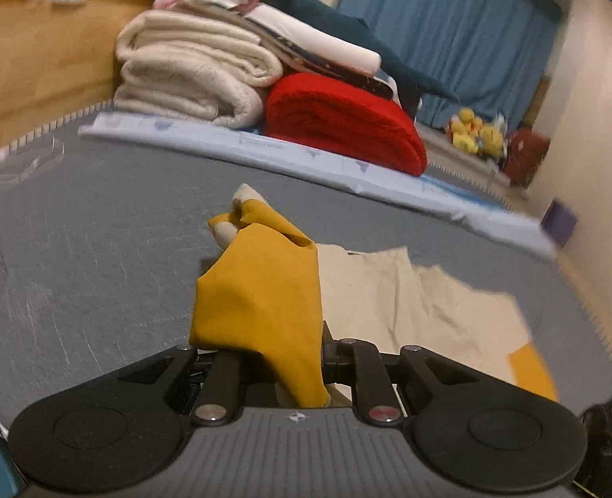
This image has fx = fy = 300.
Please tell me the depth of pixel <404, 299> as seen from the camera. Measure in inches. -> ~14.3 in
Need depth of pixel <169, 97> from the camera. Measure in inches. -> ~31.7 in
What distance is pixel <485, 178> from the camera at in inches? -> ~56.4 in
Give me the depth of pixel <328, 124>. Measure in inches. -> ~34.4 in
